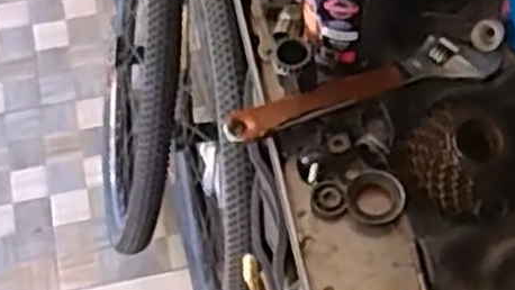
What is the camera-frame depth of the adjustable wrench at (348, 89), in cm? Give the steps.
Opposite edges: (225, 128), (502, 53)
Real size across the line of sight: about 23.1 cm
Size in the image = sqrt((502 - 225)^2 + (128 - 53)^2) = 287 px
Focal length: about 840 px
Distance = focal length * real size / size in the image = 840 * 23.1 / 287 = 67.6 cm
